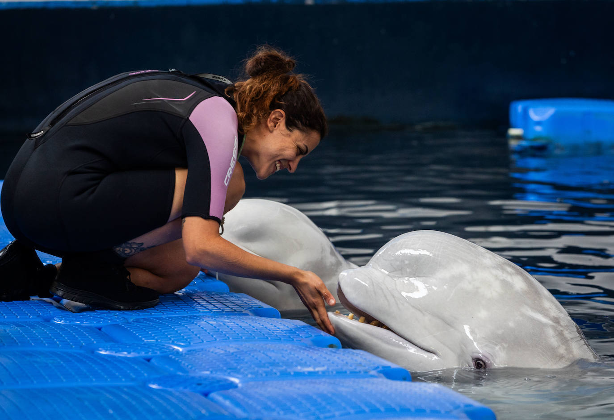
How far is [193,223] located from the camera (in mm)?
4523

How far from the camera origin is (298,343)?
166 inches

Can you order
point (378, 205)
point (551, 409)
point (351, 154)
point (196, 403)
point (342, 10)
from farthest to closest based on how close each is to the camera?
1. point (342, 10)
2. point (351, 154)
3. point (378, 205)
4. point (551, 409)
5. point (196, 403)

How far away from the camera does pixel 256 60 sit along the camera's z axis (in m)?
5.00

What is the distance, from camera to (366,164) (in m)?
17.9

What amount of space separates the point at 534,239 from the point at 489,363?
191 inches

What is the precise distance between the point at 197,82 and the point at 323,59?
24.6m

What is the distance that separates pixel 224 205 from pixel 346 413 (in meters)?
2.36

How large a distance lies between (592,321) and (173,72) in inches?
90.1

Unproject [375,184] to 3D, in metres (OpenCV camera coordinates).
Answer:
(0.70, -0.27, 14.79)

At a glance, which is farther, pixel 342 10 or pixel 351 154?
pixel 342 10

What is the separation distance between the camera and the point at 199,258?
4582 mm

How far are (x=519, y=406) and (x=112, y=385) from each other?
1.34 metres

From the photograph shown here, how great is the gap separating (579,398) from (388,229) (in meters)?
5.94

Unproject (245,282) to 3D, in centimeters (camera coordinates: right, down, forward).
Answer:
(-28, 33, 655)

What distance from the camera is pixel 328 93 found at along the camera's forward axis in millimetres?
29172

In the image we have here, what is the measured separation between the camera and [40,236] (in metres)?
4.96

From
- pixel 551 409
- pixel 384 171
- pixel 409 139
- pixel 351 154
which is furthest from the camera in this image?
pixel 409 139

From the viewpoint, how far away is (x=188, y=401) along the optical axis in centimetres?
316

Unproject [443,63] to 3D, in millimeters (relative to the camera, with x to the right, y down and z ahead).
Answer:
(2780, -3003, 29297)

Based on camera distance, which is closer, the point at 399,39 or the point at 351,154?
the point at 351,154

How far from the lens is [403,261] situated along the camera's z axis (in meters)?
5.21

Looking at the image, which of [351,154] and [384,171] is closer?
[384,171]
